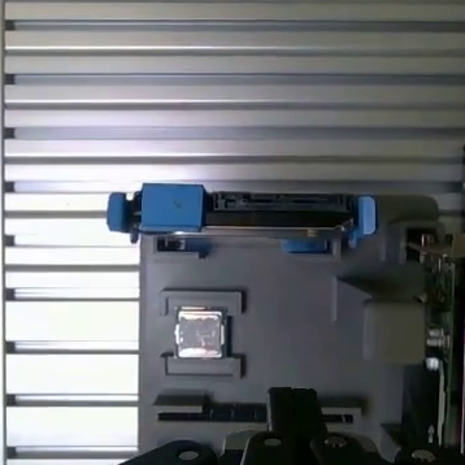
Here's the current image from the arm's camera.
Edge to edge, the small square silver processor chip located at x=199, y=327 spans 3.4 cm.
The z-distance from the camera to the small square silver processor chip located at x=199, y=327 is 35.9 cm.
